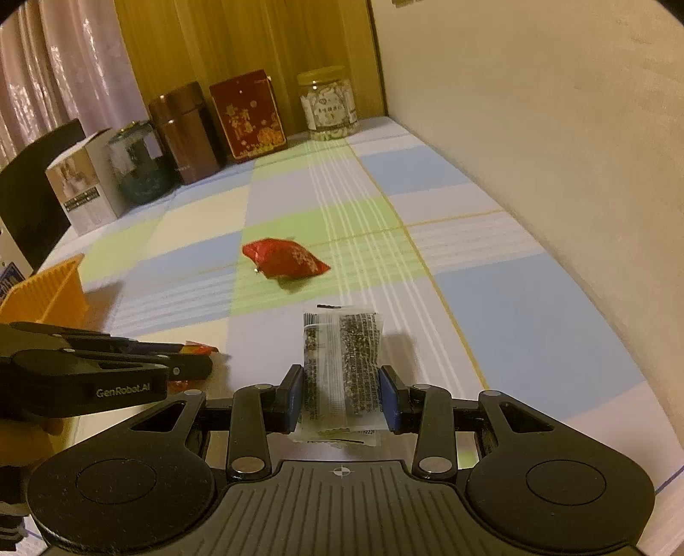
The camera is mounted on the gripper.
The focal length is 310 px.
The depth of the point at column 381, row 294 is 10.0 in.
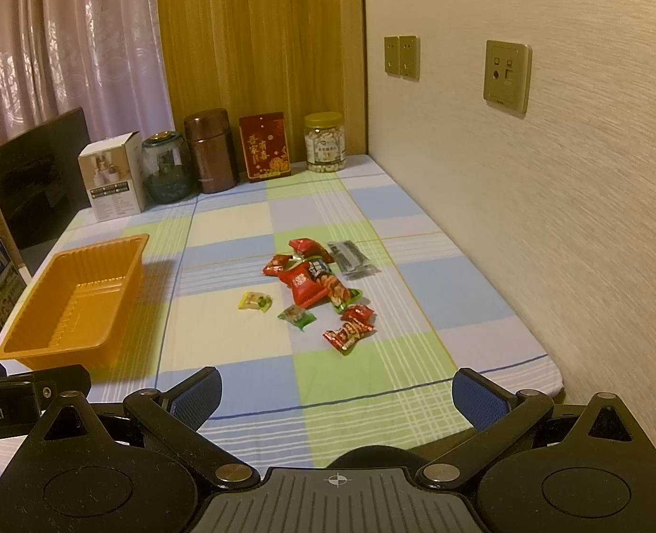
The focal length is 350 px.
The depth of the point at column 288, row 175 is 33.8 in.
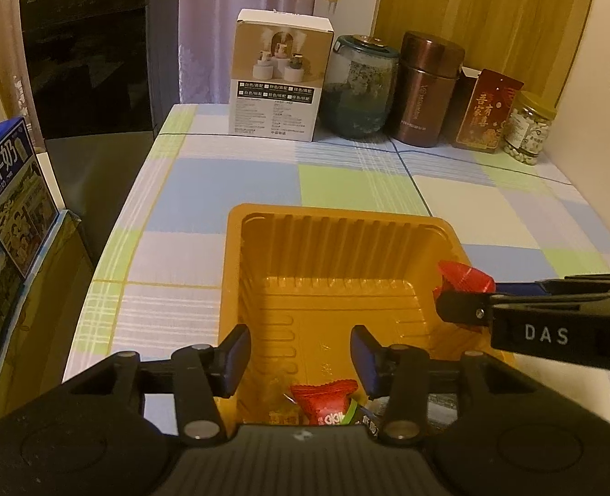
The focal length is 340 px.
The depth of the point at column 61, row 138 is 24.8 in.
